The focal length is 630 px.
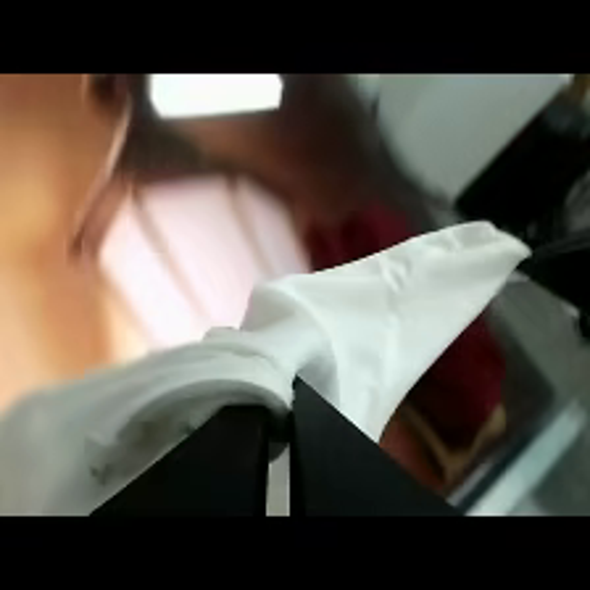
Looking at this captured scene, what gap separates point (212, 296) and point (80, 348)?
0.178 metres

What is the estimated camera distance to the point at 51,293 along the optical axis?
2.209 ft

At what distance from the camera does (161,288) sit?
74.3 cm

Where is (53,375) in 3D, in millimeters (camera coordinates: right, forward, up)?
(-219, 626, -69)

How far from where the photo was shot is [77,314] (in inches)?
26.54

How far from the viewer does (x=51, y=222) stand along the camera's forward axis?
0.720m

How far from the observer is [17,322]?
63.7 cm

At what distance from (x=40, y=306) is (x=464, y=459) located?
1.815 ft

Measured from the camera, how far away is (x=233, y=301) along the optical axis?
778 mm

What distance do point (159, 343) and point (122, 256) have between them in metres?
0.119

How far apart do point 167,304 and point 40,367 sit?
165 millimetres

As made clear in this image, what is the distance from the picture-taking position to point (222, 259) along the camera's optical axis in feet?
2.651

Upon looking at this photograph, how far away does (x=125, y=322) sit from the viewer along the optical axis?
69.6 cm

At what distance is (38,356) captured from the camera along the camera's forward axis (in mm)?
630

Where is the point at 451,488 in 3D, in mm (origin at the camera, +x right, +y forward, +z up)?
(221, 790, -229)

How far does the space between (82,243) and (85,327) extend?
0.367 ft

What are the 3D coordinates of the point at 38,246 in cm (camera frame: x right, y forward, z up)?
(-26.0, 69.6, 6.5)
